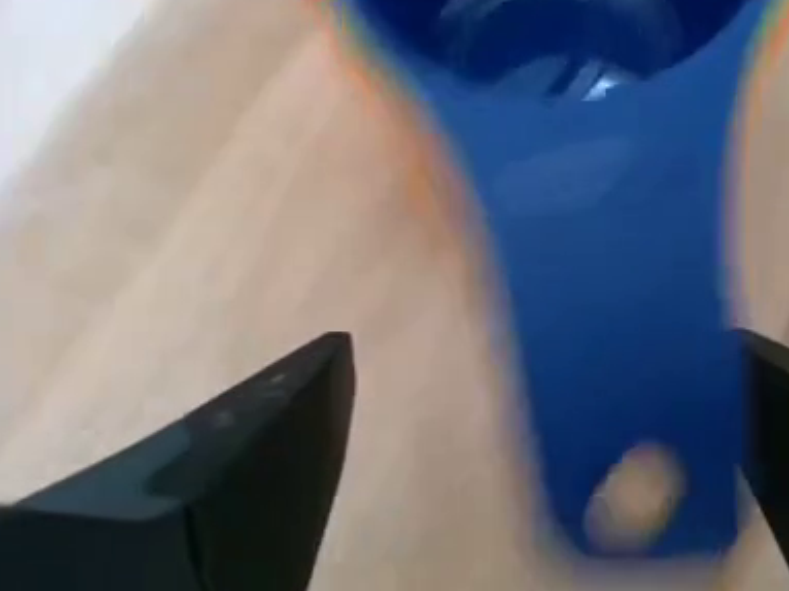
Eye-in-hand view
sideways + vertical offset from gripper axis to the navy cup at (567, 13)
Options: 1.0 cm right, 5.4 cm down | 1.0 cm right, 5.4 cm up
1.0 cm right, 5.4 cm up
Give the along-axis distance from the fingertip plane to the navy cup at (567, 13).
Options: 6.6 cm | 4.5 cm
6.6 cm
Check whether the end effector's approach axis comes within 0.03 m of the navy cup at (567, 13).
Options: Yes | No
No
